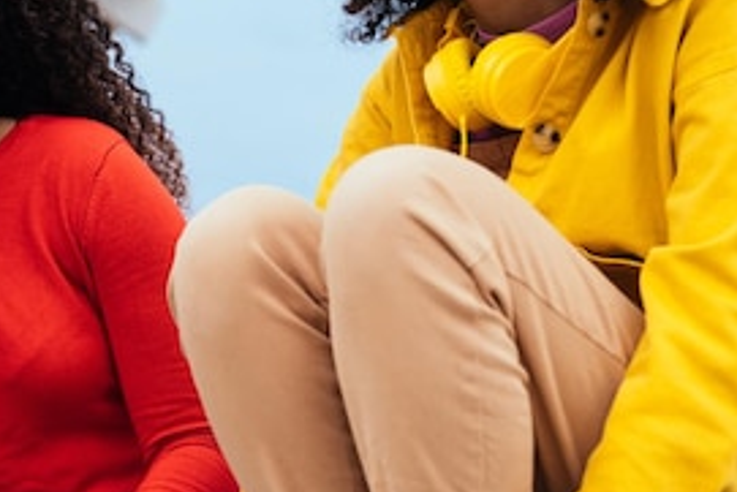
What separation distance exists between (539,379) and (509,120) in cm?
34

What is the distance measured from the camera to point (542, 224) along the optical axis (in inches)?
72.8

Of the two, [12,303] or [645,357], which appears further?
[12,303]

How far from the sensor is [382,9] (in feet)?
7.86

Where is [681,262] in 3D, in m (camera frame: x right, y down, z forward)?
(0.28, 0.01, 1.78)

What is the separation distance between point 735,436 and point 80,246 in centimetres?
93

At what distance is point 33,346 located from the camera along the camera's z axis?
2298 millimetres

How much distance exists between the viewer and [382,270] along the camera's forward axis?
176cm

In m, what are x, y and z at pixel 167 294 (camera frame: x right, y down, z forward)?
(-0.22, 0.05, 2.11)

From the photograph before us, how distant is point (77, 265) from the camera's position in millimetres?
2364

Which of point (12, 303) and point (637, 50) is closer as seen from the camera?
point (637, 50)

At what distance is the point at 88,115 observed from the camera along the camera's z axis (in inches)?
101

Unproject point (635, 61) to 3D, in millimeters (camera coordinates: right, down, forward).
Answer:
(265, -185, 1950)

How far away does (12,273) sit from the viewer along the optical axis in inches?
92.4

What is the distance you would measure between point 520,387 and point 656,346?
0.42 feet

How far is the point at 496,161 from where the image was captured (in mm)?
2151

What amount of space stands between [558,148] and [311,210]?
0.27 metres

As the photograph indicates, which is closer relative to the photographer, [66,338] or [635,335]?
[635,335]

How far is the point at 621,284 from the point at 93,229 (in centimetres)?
67

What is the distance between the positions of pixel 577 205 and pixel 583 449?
268 millimetres

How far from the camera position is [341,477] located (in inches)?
76.2
